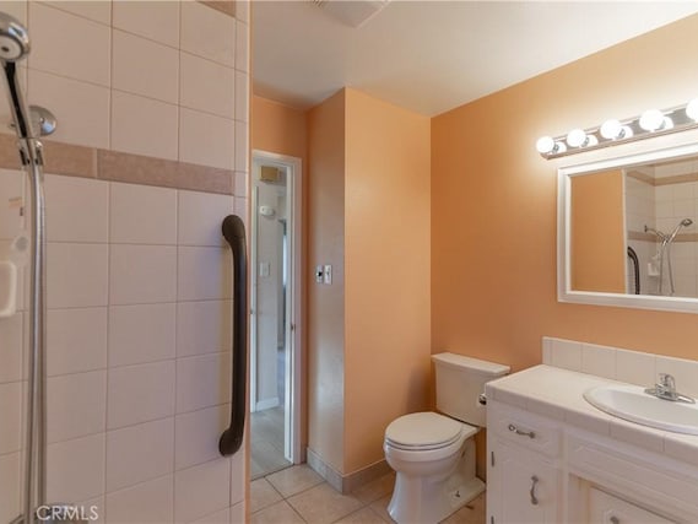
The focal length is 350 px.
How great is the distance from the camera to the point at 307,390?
2.39 m

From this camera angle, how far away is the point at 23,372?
69cm

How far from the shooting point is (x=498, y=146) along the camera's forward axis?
6.79ft

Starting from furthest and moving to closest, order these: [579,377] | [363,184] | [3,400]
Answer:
[363,184]
[579,377]
[3,400]

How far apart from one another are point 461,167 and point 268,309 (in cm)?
205

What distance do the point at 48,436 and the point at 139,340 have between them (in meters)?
0.23

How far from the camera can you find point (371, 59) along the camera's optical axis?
5.88ft

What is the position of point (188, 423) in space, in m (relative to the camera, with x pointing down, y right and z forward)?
(0.38, -0.38, 0.85)

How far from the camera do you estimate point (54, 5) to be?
2.36 ft

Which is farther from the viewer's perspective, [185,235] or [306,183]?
[306,183]

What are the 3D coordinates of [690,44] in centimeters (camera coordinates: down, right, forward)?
(-90, 141, 141)

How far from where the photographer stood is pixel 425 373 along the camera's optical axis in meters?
2.45

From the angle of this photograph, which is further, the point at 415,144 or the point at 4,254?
the point at 415,144

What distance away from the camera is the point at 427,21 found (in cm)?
149

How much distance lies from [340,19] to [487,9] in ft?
1.98

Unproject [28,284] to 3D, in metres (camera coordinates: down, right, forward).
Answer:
(0.04, -0.61, 0.70)

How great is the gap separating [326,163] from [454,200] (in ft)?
2.86

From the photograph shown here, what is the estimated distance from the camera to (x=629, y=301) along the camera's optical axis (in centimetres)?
155

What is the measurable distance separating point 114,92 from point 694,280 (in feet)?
6.82

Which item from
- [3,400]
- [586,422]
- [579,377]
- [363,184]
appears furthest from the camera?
[363,184]

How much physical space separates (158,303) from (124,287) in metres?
0.08

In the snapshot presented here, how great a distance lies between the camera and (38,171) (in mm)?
673

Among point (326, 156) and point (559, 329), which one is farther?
point (326, 156)
